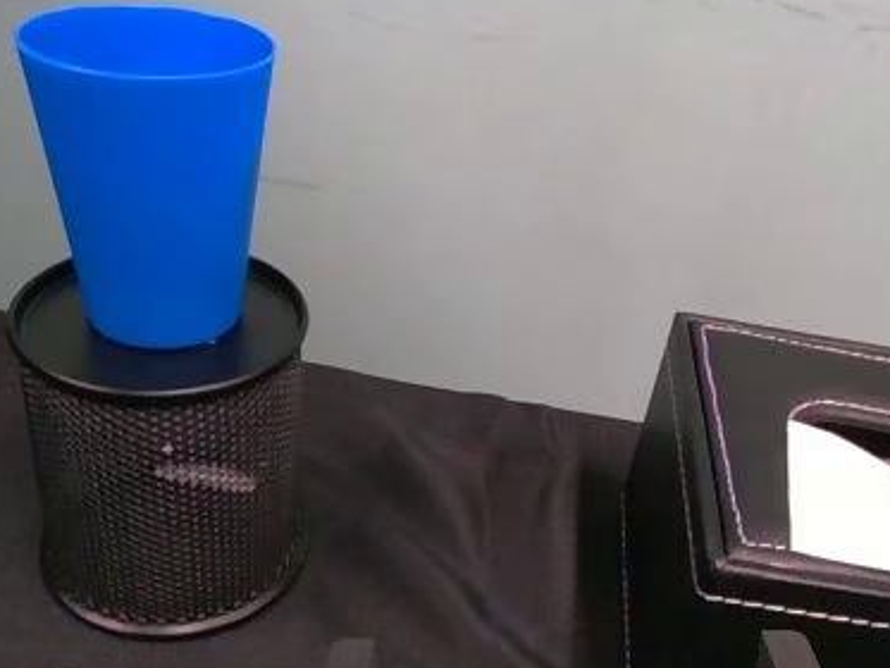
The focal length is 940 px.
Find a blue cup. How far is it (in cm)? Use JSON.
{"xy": [149, 94], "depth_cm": 21.7}
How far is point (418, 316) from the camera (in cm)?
76.5
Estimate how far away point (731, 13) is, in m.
0.622
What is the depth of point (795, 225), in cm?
70.4
